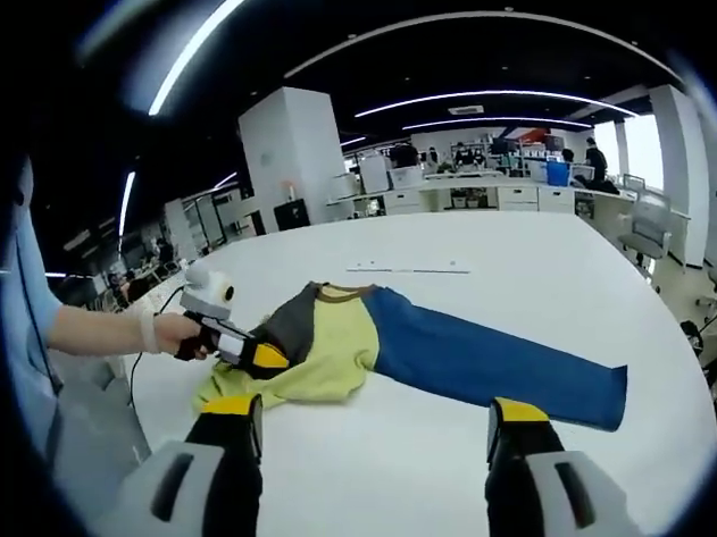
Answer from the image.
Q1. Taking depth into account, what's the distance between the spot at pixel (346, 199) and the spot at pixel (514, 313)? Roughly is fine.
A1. approximately 2506 millimeters

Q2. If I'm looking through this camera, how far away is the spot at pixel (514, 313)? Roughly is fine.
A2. approximately 292 millimeters

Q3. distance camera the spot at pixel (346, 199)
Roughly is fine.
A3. approximately 2623 millimeters

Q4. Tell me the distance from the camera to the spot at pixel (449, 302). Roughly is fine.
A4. approximately 365 millimeters

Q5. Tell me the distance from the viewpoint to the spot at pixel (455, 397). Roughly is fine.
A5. approximately 203 millimeters

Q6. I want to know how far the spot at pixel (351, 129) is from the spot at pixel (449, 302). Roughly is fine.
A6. approximately 5742 millimeters

